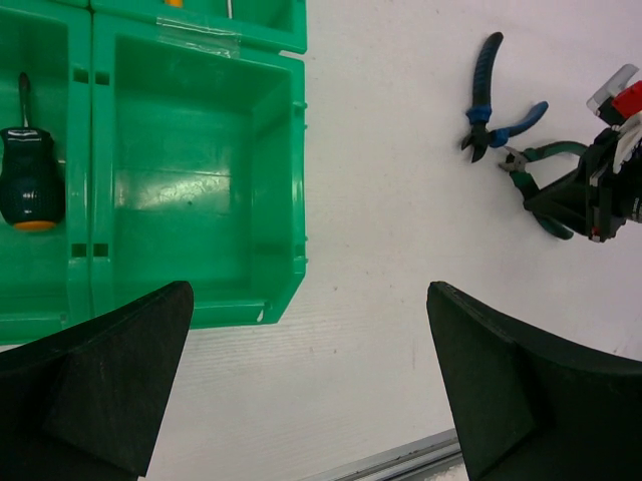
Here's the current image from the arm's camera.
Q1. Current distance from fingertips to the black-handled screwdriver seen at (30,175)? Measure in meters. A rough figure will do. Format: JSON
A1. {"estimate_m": 0.19}

